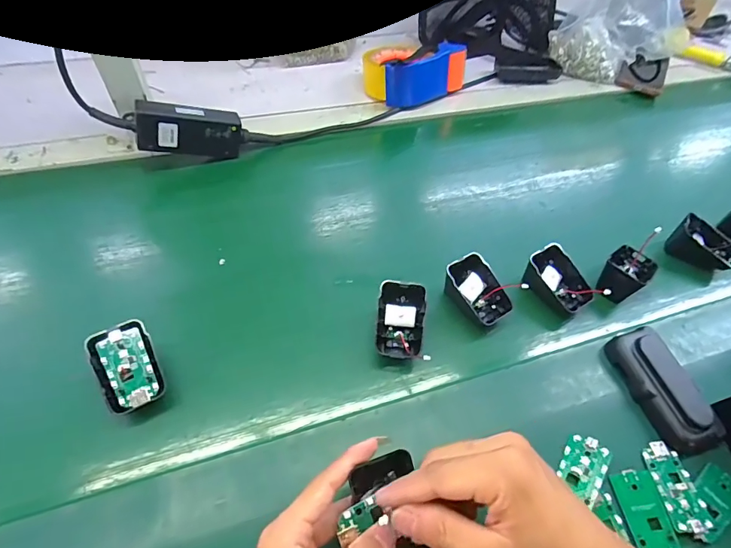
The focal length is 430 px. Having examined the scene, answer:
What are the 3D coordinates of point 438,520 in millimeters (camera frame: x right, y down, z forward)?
(41, 135, 232)

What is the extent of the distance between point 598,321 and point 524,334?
3.28 inches

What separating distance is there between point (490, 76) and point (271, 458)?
0.688 meters

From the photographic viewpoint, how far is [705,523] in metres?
0.307

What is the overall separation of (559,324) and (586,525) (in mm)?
247

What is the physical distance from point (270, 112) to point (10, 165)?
0.331 m

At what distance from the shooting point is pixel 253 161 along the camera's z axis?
615 millimetres

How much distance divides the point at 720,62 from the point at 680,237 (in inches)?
22.00

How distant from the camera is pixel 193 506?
307 mm

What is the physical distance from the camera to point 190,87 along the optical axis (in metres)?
0.682

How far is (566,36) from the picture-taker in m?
0.743

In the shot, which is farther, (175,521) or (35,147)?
(35,147)

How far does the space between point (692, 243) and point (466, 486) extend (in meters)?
0.426

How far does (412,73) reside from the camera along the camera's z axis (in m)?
0.635

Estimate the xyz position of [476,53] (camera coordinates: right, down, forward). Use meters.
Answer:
(0.216, -0.429, 0.818)

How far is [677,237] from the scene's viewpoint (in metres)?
0.473

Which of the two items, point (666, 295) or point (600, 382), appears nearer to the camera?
point (600, 382)

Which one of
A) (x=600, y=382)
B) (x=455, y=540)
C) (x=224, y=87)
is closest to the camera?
(x=455, y=540)

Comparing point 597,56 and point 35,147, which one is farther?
point 597,56

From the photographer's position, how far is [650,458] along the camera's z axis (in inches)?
13.24

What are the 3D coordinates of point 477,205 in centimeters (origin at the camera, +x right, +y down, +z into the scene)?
(14.3, -8.7, 53.4)

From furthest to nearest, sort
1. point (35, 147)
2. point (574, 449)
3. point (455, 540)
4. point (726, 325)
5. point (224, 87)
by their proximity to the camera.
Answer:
1. point (224, 87)
2. point (35, 147)
3. point (726, 325)
4. point (574, 449)
5. point (455, 540)

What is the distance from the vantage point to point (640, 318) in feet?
1.402
